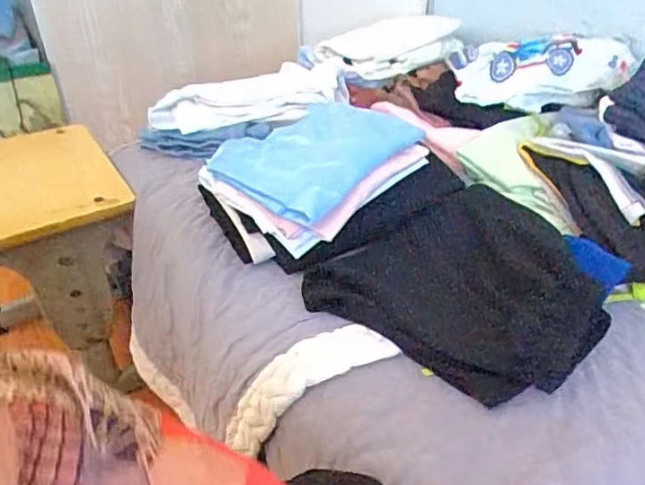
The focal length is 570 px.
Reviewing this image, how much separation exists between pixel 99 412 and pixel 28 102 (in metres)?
1.45

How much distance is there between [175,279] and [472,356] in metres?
0.40

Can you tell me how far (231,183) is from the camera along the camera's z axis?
64.4cm

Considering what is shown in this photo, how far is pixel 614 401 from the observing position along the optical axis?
1.551 ft

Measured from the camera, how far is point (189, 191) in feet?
2.56

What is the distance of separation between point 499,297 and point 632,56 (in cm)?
52.2

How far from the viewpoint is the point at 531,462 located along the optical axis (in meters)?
0.43

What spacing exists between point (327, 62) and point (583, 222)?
565 mm

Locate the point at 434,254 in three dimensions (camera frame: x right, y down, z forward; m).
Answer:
(0.109, 0.012, 0.556)

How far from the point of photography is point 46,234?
78.1 cm

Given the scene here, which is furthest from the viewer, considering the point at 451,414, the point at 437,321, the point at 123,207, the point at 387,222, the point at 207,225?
the point at 123,207

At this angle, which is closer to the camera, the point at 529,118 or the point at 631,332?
the point at 631,332

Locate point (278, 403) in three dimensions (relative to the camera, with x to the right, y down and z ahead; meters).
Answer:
(-0.039, 0.145, 0.513)

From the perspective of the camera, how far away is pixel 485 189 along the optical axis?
0.63 m

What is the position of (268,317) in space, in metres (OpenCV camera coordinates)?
(-0.055, 0.076, 0.574)

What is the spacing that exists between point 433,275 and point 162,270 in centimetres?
39.6

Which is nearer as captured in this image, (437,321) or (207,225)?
(437,321)

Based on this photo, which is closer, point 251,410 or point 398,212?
point 251,410

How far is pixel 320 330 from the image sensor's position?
1.761 ft

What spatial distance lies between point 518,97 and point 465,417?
1.699 ft

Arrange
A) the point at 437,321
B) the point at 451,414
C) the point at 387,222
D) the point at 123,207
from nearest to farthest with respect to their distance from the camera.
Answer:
the point at 451,414 < the point at 437,321 < the point at 387,222 < the point at 123,207

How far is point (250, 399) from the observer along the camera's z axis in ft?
1.78

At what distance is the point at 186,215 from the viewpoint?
29.77 inches
